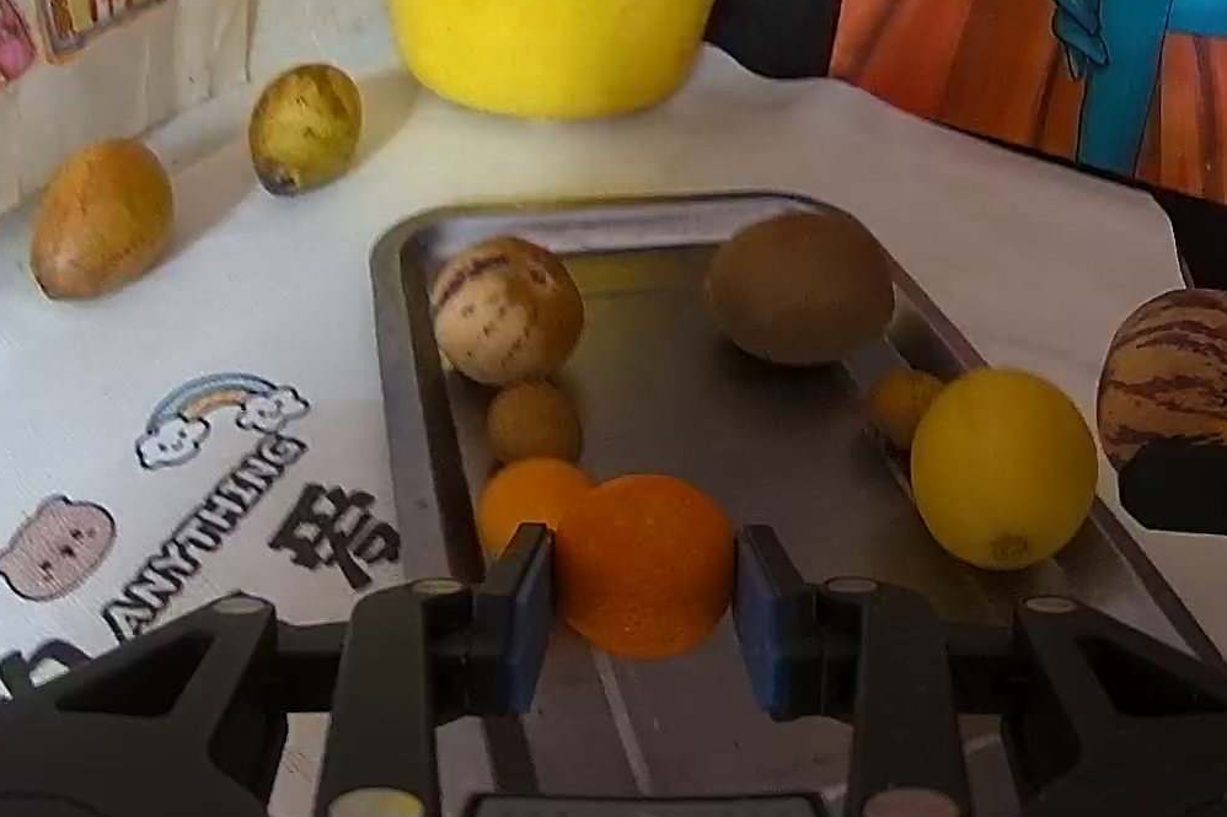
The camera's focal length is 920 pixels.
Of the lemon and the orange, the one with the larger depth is the lemon.
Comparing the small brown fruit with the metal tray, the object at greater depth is the metal tray.
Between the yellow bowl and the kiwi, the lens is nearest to the kiwi.
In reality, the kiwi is 0.067 m wide.
